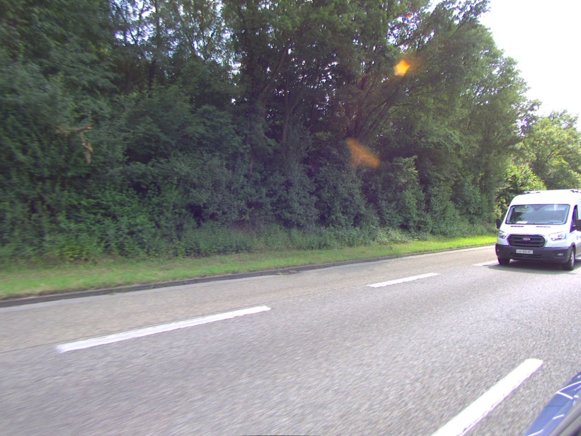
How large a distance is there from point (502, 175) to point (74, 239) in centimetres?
3574

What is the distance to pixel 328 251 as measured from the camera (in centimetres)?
1422

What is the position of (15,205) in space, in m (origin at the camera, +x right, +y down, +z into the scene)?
(-6.86, -0.29, 8.77)

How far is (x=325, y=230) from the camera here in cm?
1707

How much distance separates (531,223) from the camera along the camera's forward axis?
38.5ft

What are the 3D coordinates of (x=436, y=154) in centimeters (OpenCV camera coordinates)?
(1136, -475, 2845)

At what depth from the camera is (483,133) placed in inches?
1203

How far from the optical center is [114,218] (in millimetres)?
10652

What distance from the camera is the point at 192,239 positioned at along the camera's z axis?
38.1 feet

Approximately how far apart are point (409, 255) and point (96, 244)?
11.3 m

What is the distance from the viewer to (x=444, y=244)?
59.8ft

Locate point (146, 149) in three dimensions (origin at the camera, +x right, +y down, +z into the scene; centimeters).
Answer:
(-486, -222, 1196)

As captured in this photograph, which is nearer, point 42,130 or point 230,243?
point 42,130

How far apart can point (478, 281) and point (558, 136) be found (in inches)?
1953

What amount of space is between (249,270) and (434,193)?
18495 millimetres

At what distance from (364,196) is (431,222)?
5.01m

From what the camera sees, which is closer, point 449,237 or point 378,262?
point 378,262

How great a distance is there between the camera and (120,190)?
36.4 feet

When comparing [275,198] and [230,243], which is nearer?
[230,243]

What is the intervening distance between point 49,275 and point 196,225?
5.77 metres

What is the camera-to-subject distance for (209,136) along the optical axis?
14.0 metres

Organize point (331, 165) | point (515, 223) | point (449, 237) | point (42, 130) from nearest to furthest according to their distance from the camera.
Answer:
point (42, 130), point (515, 223), point (331, 165), point (449, 237)

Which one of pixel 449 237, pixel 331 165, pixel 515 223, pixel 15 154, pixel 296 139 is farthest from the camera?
pixel 449 237
